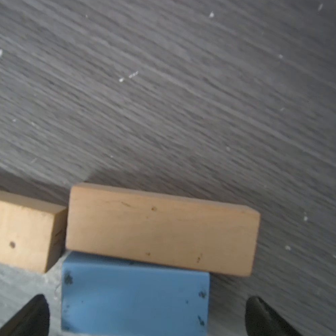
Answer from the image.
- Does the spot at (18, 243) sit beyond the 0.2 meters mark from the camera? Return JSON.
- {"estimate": false}
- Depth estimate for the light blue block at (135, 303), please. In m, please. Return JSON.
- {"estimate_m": 0.087}
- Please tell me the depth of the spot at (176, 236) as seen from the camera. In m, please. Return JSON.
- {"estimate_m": 0.088}
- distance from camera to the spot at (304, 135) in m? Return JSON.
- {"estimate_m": 0.100}
